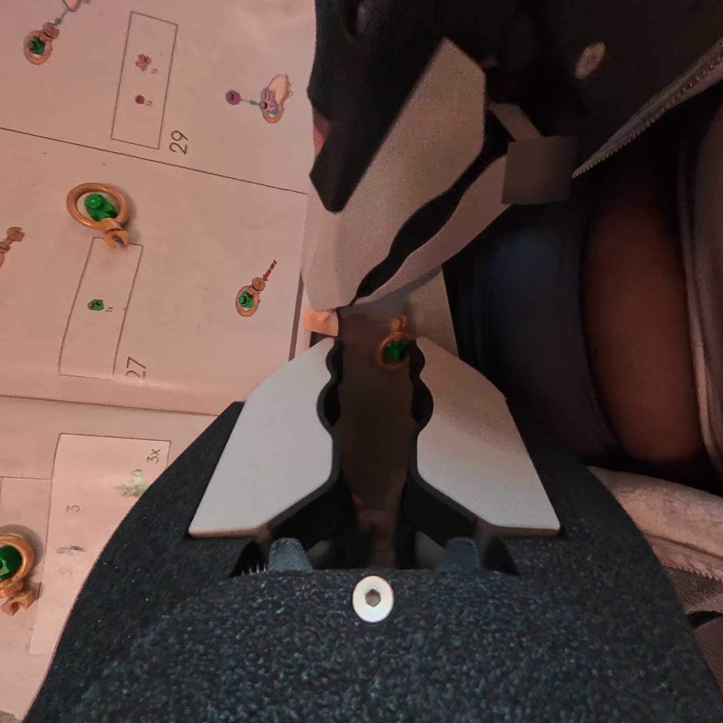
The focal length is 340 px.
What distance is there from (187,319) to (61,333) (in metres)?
0.043

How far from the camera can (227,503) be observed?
0.224 ft

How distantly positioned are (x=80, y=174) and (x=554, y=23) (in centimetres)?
16.6

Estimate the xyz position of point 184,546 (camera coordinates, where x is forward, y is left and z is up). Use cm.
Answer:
(6.1, 3.1, -3.3)

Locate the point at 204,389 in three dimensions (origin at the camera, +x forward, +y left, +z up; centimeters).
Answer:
(14.1, 6.4, -1.2)

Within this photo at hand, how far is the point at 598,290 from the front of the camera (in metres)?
0.198

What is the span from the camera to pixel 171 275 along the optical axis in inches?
5.57

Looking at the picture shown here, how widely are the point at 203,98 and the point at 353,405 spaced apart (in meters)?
0.146

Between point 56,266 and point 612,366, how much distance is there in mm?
278

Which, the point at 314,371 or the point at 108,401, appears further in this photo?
the point at 108,401

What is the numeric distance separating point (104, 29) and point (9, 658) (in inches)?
9.59

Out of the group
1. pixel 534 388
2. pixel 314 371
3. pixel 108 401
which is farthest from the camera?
pixel 534 388

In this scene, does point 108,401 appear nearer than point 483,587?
No

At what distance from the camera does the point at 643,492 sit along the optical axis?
0.611ft

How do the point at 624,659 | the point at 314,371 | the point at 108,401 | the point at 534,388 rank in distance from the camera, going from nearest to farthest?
the point at 624,659 < the point at 314,371 < the point at 108,401 < the point at 534,388

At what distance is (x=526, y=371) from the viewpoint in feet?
0.801

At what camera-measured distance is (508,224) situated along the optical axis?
265mm

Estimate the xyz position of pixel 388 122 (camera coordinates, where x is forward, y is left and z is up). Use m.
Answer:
(0.070, -0.006, 0.049)

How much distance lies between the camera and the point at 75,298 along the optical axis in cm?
13.4

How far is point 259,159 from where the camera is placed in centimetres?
15.1

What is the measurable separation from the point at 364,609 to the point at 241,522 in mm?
28

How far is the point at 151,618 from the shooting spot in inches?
2.05
